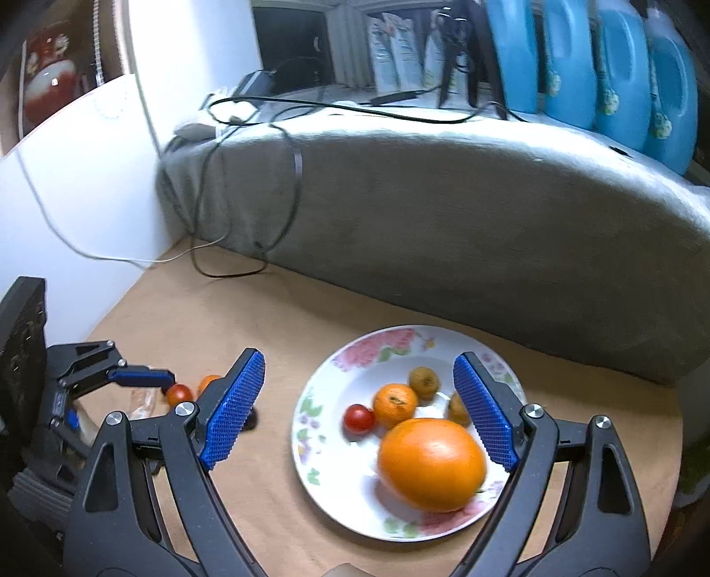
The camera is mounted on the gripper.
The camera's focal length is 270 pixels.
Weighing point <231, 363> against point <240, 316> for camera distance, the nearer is point <231, 363>.
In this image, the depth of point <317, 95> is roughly seventy-four centimetres.
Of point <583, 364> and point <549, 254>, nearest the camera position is point <549, 254>.
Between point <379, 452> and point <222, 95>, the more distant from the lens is point <222, 95>.
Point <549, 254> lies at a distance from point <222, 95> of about forty-five centimetres.
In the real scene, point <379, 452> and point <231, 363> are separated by twenty centimetres, point to point.
